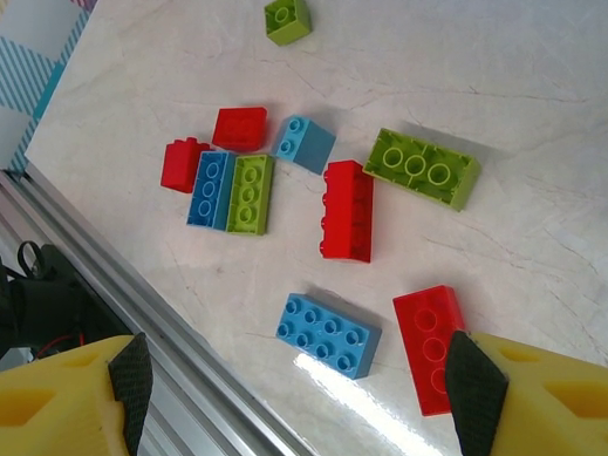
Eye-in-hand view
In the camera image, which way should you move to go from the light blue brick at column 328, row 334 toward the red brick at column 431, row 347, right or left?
right

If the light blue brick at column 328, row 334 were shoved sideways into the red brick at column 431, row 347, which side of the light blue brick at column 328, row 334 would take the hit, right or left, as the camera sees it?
right

